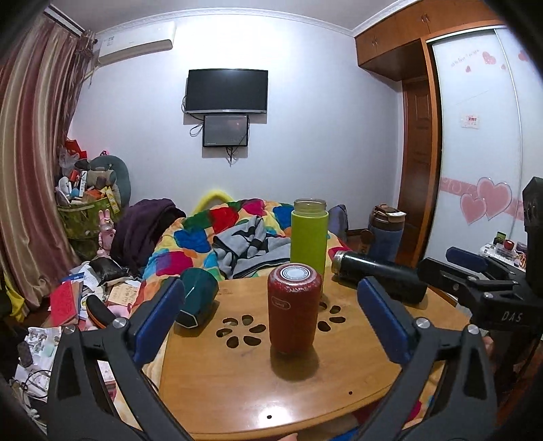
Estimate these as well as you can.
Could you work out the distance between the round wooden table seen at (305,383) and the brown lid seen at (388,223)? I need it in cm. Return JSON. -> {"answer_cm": 33}
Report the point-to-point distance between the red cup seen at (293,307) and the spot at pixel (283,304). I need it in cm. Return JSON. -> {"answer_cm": 1}
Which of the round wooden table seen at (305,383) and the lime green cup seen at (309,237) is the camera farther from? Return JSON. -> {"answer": "lime green cup"}
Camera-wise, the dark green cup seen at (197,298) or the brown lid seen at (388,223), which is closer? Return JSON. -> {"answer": "dark green cup"}
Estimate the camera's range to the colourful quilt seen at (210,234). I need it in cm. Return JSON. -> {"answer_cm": 89}
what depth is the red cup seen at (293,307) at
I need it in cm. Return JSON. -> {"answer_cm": 20}
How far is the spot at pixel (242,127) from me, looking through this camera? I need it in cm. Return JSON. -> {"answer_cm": 172}
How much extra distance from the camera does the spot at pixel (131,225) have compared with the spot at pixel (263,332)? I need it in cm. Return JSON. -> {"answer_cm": 47}
